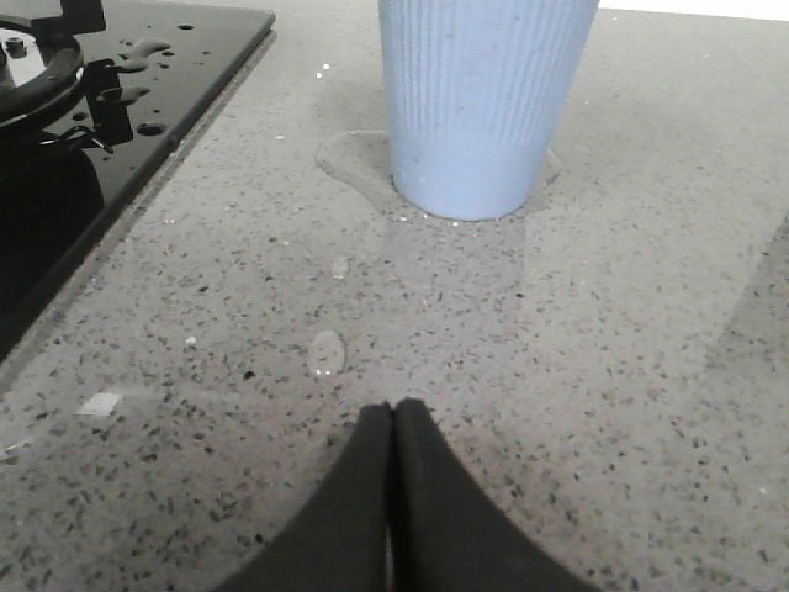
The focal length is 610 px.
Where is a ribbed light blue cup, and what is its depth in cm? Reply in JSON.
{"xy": [481, 70], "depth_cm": 18.7}
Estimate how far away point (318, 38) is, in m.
0.405
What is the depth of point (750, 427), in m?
0.173
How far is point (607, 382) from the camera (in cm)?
18.2
